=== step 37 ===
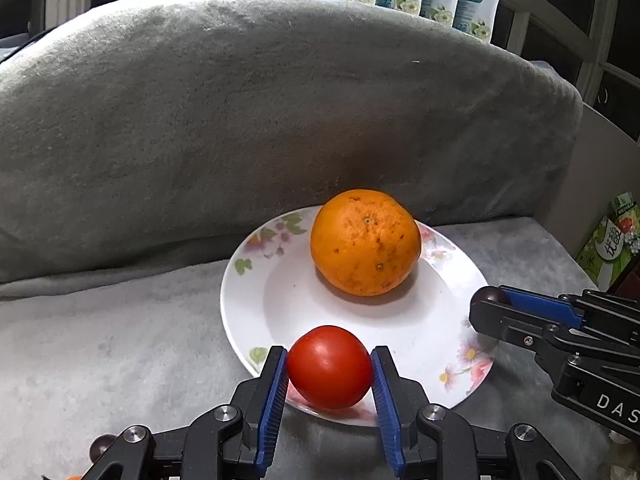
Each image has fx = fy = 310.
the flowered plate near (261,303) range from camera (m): 0.187
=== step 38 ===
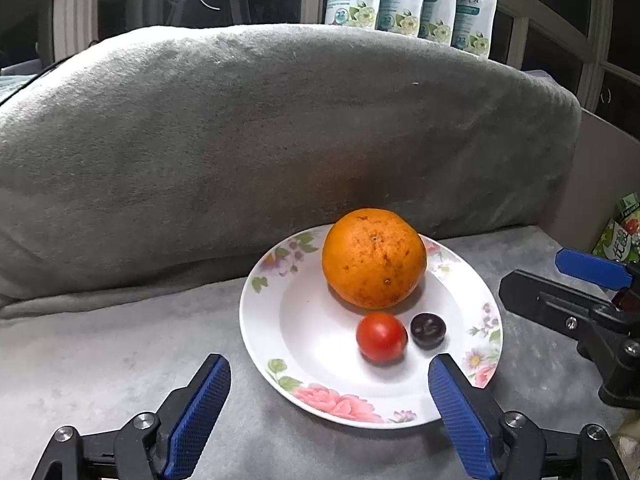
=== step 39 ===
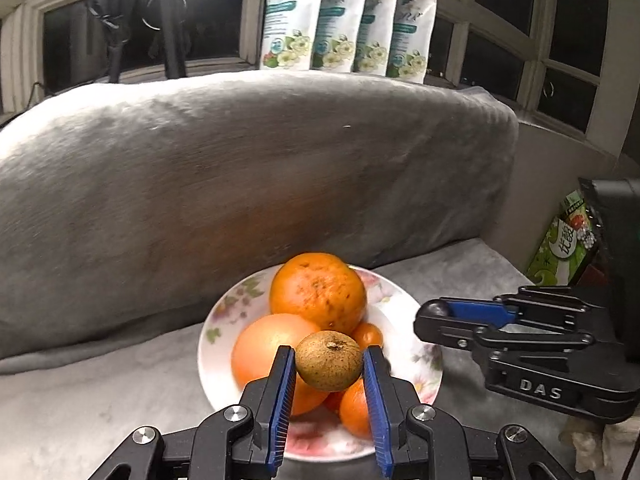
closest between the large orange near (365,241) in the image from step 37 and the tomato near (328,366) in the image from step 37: tomato
